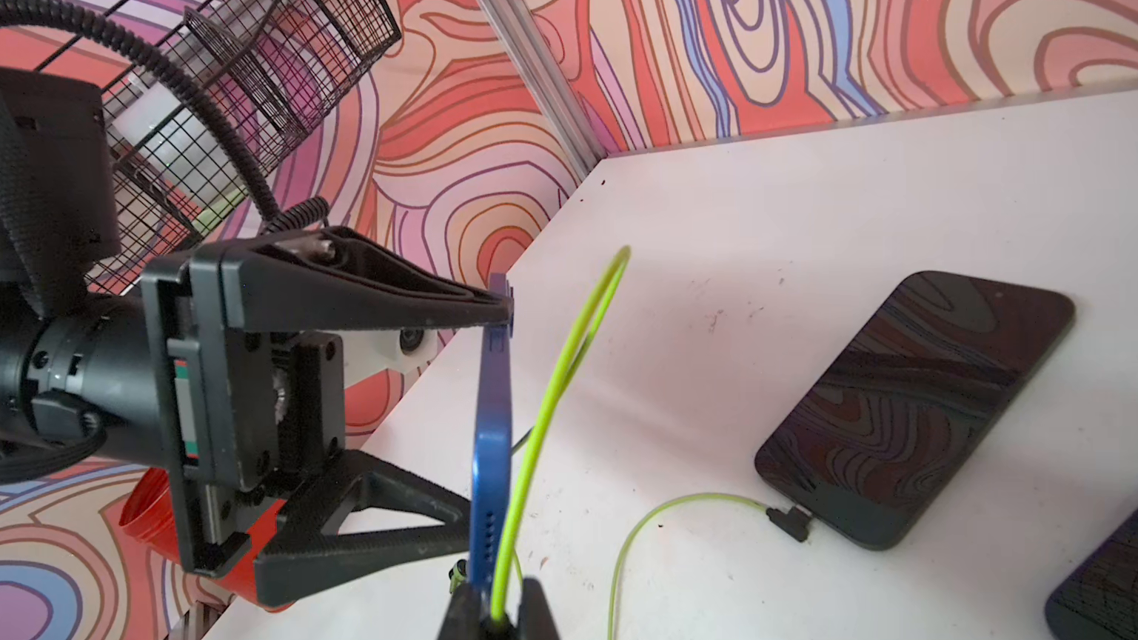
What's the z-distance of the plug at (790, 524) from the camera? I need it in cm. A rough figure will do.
Approximately 25 cm.

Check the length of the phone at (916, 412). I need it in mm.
It's 153 mm long.

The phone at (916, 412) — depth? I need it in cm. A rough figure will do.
25 cm or so.

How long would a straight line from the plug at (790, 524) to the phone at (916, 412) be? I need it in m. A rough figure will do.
~0.08 m

